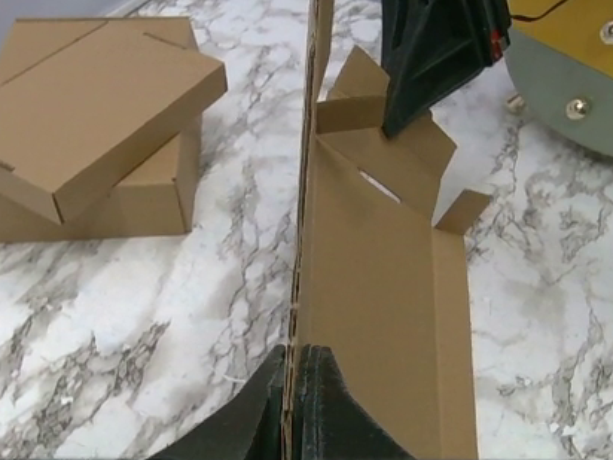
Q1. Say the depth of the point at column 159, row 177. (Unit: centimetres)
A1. 47.7 centimeters

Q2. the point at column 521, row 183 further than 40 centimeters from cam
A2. Yes

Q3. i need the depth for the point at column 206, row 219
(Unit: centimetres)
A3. 53.1 centimeters

